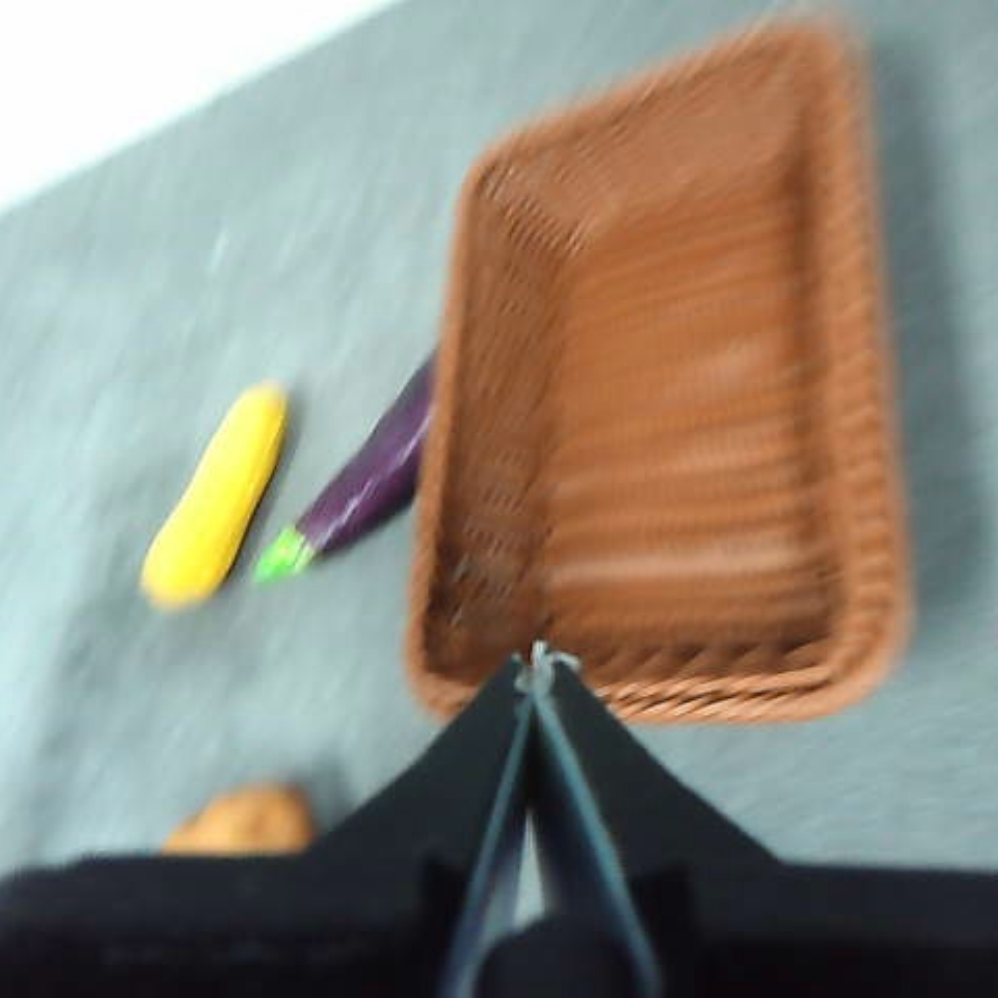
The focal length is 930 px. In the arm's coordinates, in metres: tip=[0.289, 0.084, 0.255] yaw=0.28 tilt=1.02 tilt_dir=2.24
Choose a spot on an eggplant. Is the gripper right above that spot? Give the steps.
Eggplant: at (364, 479)
Spot straight below the gripper: (943, 927)
Offset right in the picture ≈ -0.231 m
Offset up in the picture ≈ 0.216 m
Picture right, in the arm's axes = (cos(yaw), sin(yaw)) = (cos(0.28), sin(0.28)) = (0.961, 0.276)
Picture up, in the arm's axes = (-sin(yaw), cos(yaw)) = (-0.276, 0.961)
Move = offset right × picture right + offset up × picture up = -0.231 × (0.961, 0.276) + 0.216 × (-0.276, 0.961) = (-0.282, 0.144) m
Goal = tip + move = (0.289, 0.084) + (-0.282, 0.144) = (0.007, 0.228) m
Distance to move = √((-0.282)² + 0.144²) = 0.317 m
Lined up (within 0.02 m)? 0.317 ≥ 0.02, so no
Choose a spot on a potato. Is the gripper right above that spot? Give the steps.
Potato: at (244, 820)
Spot straight below the gripper: (943, 927)
Offset right in the picture ≈ -0.285 m
Offset up in the picture ≈ 0.054 m
Picture right, in the arm's axes = (cos(yaw), sin(yaw)) = (cos(0.28), sin(0.28)) = (0.961, 0.276)
Picture up, in the arm's axes = (-sin(yaw), cos(yaw)) = (-0.276, 0.961)
Move = offset right × picture right + offset up × picture up = -0.285 × (0.961, 0.276) + 0.054 × (-0.276, 0.961) = (-0.289, -0.027) m
Goal = tip + move = (0.289, 0.084) + (-0.289, -0.027) = (0.000, 0.057) m
Distance to move = √((-0.289)² + (-0.027)²) = 0.290 m
Lined up (within 0.02 m)? 0.290 ≥ 0.02, so no
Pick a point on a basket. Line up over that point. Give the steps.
Basket: at (666, 398)
Spot straight below the gripper: (943, 927)
Offset right in the picture ≈ -0.069 m
Offset up in the picture ≈ 0.217 m
Picture right, in the arm's axes = (cos(yaw), sin(yaw)) = (cos(0.28), sin(0.28)) = (0.961, 0.276)
Picture up, in the arm's axes = (-sin(yaw), cos(yaw)) = (-0.276, 0.961)
Move = offset right × picture right + offset up × picture up = -0.069 × (0.961, 0.276) + 0.217 × (-0.276, 0.961) = (-0.126, 0.189) m
Goal = tip + move = (0.289, 0.084) + (-0.126, 0.189) = (0.163, 0.273) m
Distance to move = √((-0.126)² + 0.189²) = 0.227 m
Lined up already (within 0.02 m)? 0.227 ≥ 0.02, so no
